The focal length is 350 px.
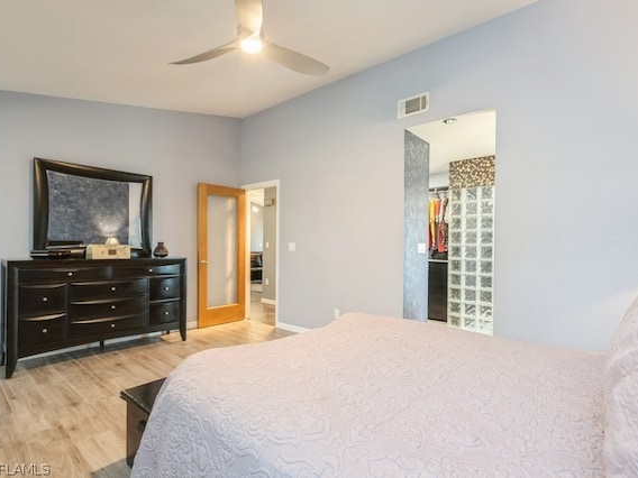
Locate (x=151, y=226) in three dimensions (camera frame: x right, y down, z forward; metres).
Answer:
(-2.05, -0.16, 4.33)

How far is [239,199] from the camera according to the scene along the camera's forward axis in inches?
206

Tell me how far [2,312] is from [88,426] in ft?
6.44

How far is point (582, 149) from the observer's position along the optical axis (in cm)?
238

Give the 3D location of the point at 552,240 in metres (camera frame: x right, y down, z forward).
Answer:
(1.73, 0.01, 2.51)

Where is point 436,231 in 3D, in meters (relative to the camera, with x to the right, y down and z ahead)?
(1.73, -0.11, 5.03)

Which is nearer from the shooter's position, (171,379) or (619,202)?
(171,379)

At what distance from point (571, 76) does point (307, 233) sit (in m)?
2.95

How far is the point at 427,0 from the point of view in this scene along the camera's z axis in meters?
2.46

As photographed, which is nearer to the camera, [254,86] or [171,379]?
[171,379]

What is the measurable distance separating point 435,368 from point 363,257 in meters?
2.40

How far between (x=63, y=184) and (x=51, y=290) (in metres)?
1.14

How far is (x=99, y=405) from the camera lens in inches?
101

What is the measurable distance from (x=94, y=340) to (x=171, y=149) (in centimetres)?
241

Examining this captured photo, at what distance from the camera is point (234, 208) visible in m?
5.22

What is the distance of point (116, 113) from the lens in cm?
408

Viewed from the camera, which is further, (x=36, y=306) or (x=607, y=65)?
(x=36, y=306)

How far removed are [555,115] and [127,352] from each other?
449 cm

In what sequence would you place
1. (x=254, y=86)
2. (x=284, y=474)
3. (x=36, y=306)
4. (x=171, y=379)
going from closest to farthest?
(x=284, y=474), (x=171, y=379), (x=36, y=306), (x=254, y=86)

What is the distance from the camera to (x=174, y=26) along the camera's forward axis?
2.64 meters

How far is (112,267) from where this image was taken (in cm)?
367

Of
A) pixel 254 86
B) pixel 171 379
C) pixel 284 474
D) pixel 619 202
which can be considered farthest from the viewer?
pixel 254 86

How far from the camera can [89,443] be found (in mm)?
2094
